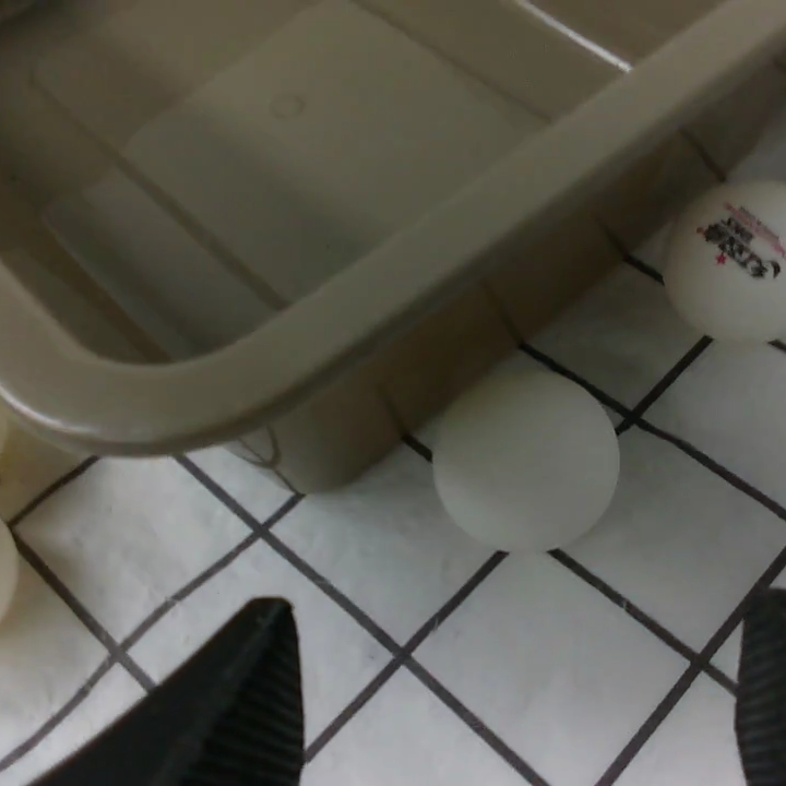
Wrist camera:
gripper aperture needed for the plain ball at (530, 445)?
Looks like 0.041 metres.

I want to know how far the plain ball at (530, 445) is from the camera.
It's 0.218 metres away.

